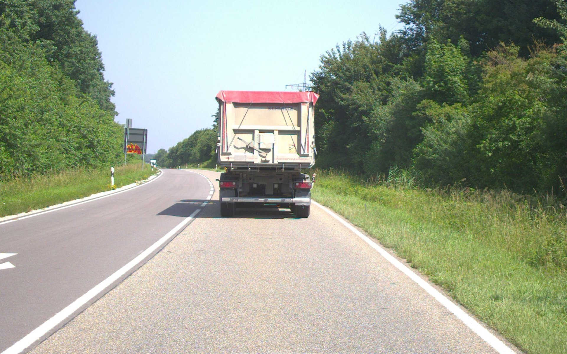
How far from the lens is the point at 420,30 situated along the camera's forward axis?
6432 cm

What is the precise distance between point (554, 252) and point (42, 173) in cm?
3262

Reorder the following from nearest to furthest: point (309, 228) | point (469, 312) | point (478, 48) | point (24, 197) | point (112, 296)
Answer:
point (469, 312) < point (112, 296) < point (309, 228) < point (24, 197) < point (478, 48)

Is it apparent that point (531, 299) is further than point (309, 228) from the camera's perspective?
No

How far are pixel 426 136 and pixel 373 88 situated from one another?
1492cm

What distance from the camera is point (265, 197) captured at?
27.0 m

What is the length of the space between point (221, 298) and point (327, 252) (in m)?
6.41

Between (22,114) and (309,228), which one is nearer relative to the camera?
(309,228)

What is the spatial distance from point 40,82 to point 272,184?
86.5 ft

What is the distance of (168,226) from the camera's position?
2312 cm

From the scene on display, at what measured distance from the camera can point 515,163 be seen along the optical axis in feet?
94.3

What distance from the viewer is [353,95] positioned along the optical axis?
6237 centimetres

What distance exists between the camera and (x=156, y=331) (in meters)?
9.02

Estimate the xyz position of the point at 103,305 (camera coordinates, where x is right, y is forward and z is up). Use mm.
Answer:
(-1863, 10582, -1374)

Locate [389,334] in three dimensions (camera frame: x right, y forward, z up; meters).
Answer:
(0.97, 9.09, -1.44)

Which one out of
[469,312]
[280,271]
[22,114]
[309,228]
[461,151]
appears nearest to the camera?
[469,312]

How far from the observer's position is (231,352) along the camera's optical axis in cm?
803

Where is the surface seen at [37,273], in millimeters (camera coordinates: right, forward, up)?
(-3215, 13357, -1309)

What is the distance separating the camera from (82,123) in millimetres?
66476

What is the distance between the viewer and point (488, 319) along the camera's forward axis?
992cm

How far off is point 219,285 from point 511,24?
123ft

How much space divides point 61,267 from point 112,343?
6.02 m

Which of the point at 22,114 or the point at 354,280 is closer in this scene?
the point at 354,280
